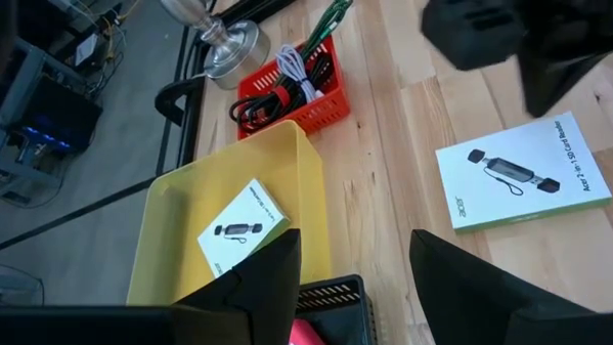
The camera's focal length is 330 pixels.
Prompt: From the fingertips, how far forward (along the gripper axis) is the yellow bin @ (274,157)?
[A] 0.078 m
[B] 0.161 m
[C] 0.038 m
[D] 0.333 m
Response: D

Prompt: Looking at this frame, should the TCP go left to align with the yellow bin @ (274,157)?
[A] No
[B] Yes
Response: B

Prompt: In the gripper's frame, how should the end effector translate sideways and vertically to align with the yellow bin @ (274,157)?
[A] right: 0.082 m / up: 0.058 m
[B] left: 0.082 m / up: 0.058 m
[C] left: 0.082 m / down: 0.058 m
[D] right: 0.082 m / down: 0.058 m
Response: C

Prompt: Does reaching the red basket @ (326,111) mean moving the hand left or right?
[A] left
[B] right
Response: A

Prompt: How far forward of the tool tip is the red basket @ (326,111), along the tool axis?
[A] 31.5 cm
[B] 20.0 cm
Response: A

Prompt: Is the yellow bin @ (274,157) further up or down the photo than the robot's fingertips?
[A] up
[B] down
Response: A

